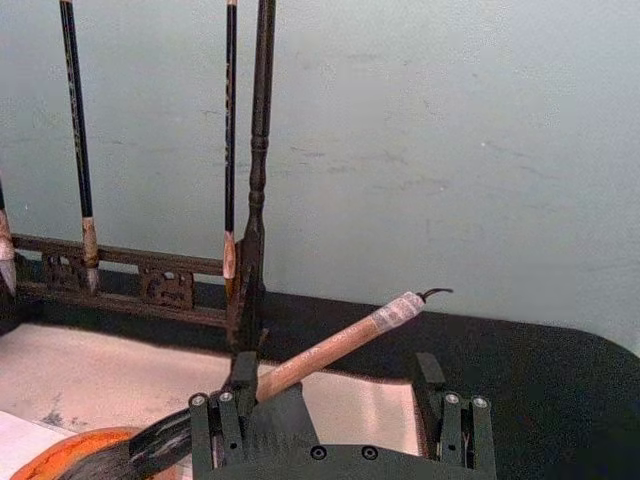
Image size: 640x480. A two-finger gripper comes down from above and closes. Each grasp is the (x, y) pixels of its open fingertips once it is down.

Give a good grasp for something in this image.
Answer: [[331, 327], [346, 376]]

